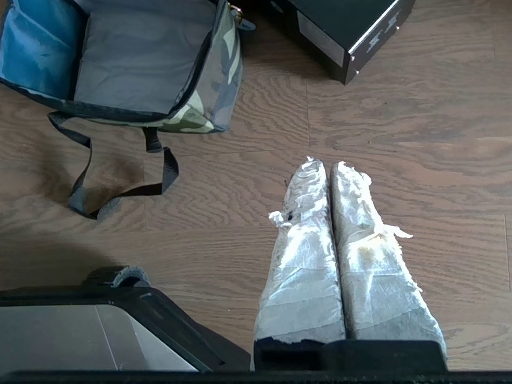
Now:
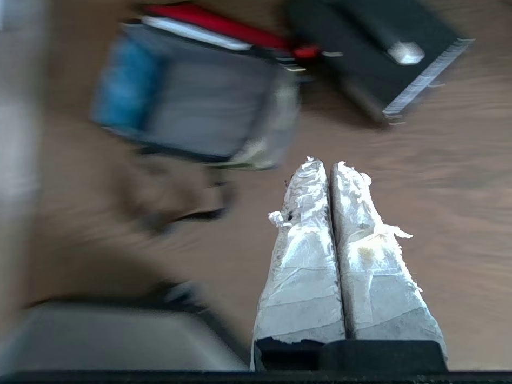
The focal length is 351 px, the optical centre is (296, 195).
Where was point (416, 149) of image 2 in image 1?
[379, 99]
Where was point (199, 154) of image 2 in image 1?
[126, 112]
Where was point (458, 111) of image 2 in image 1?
[424, 55]
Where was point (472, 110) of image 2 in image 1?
[438, 52]
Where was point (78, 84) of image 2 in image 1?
out of view
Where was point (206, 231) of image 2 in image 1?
[150, 207]
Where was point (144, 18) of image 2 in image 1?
out of view
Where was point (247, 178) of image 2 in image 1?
[190, 142]
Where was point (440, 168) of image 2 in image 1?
[407, 119]
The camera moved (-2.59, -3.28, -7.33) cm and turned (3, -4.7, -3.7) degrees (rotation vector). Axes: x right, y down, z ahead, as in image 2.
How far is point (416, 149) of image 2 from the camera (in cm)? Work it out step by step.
In image 1: (379, 99)
Lens distortion: small
Without the rotation = (379, 99) rotated by (-3, 4.7, 3.7) degrees = (414, 123)
Disparity in y = 123 - 149 = -26 px
Pixels from centre = 123 - 195 = -72 px
Depth = (focal length * move down - pixels from centre * move ahead) / disparity = (351 * (-3.28) - (-72) * (-7.33)) / (-26) = (-1151.28 - 527.76) / (-26) = -1679.04 / (-26) = 64.6 cm
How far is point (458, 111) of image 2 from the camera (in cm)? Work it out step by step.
In image 1: (424, 55)
Lens distortion: small
Without the rotation = (424, 55) rotated by (-3, 4.7, 3.7) degrees = (463, 81)
Disparity in y = 81 - 111 = -30 px
Pixels from centre = 81 - 195 = -114 px
Depth = (focal length * move down - pixels from centre * move ahead) / disparity = (351 * (-3.28) - (-114) * (-7.33)) / (-30) = (-1151.28 - 835.62) / (-30) = -1986.9 / (-30) = 66.2 cm
